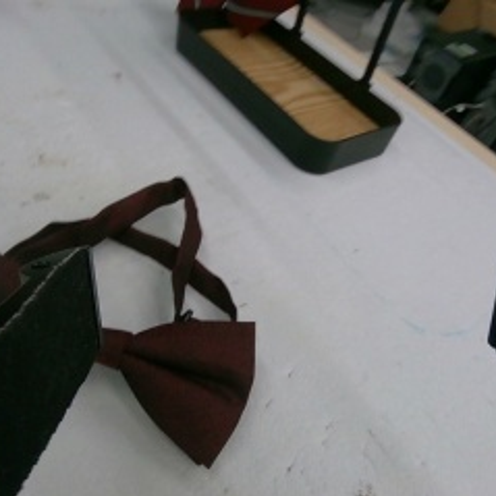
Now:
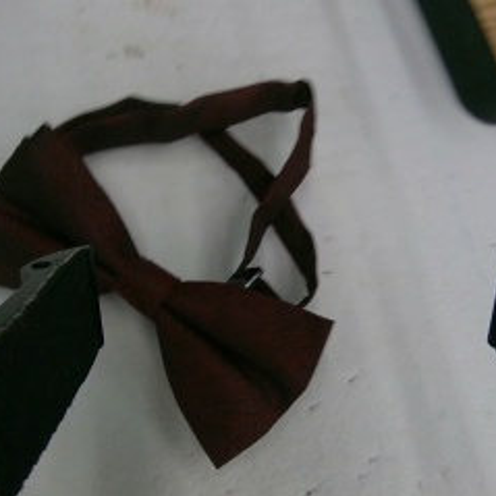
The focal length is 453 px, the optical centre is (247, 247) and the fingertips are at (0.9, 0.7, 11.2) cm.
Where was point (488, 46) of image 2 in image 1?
[299, 126]
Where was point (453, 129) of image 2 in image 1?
[297, 184]
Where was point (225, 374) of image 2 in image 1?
[188, 388]
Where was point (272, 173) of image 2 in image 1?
[175, 245]
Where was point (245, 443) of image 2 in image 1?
[222, 438]
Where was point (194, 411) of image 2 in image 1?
[173, 428]
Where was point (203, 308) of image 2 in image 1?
[157, 342]
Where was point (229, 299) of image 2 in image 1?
[174, 330]
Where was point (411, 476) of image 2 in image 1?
[361, 427]
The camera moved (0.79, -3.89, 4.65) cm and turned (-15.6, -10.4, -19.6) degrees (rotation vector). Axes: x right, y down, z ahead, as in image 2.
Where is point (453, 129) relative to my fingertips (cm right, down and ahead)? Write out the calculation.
Match in image 1: (297, 184)
Lens distortion: small
Corrected for the turn = (297, 184) rotated by (15.6, 10.4, 19.6) degrees = (432, 85)
Parallax in y = 85 - 129 = -44 px
Pixels from centre = 85 - 247 = -162 px
Depth = (focal length * move down - pixels from centre * move ahead) / parallax = (453 * (-3.89) - (-162) * 4.65) / (-44) = (-1762.17 - (-753.3)) / (-44) = -1008.87 / (-44) = 22.9 cm
Right of the camera ≈ 10.6 cm
Down from the camera ≈ -6.1 cm
Offset = (right, down, depth) - fingertips = (10.6, -6.1, 22.9) - (0.9, 0.7, 11.2) = (9.7, -6.8, 11.7) cm
Between the fingers? no
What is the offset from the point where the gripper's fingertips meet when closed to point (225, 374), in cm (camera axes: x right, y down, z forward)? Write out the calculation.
Match in image 1: (188, 388)
Lens distortion: small
Corrected for the turn = (188, 388) rotated by (15.6, 10.4, 19.6) degrees = (249, 249)
Parallax in y = 249 - 374 = -125 px
Pixels from centre = 249 - 247 = 2 px
Depth = (focal length * move down - pixels from centre * move ahead) / parallax = (453 * (-3.89) - 2 * 4.65) / (-125) = (-1762.17 - 9.3) / (-125) = -1771.47 / (-125) = 14.2 cm
Right of the camera = (x - centre x) * depth / focal length = (225 - 247) * 14.2 / 453 = -0.7 cm
Down from the camera = (y - centre y) * depth / focal length = (374 - 247) * 14.2 / 453 = 4.0 cm
Offset = (right, down, depth) - fingertips = (-0.7, 4.0, 14.2) - (0.9, 0.7, 11.2) = (-1.6, 3.3, 3.0) cm
Between the fingers? no
